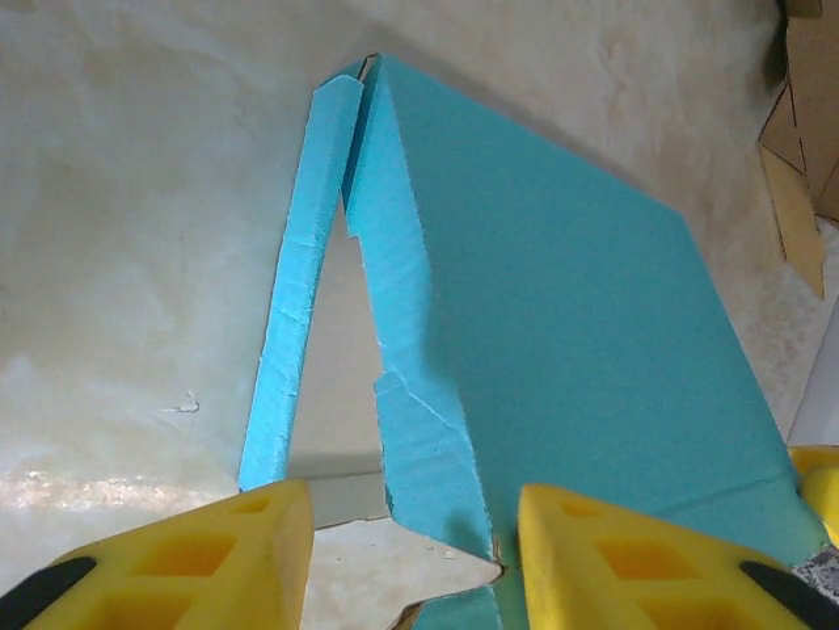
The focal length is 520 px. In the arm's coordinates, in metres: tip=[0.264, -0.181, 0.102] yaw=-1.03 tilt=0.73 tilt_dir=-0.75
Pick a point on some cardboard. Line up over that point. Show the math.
Cardboard: at (645, 423)
Going straight down, the gripper lands at: (227, 370)
Gap right in the picture ≈ 0.089 m
Gap up in the picture ≈ -0.011 m
Picture right, in the arm's axes = (cos(yaw), sin(yaw)) = (cos(-1.03), sin(-1.03)) = (0.515, -0.857)
Picture up, in the arm's axes = (-sin(yaw), cos(yaw)) = (0.857, 0.515)
Move = gap right × picture right + gap up × picture up = 0.089 × (0.515, -0.857) + (-0.011) × (0.857, 0.515) = (0.036, -0.082) m
Target = tip + move = (0.264, -0.181) + (0.036, -0.082) = (0.300, -0.263) m
Length of the move = √(0.036² + (-0.082)²) = 0.090 m
Lined up already (within 0.02 m)? 0.090 ≥ 0.02, so no
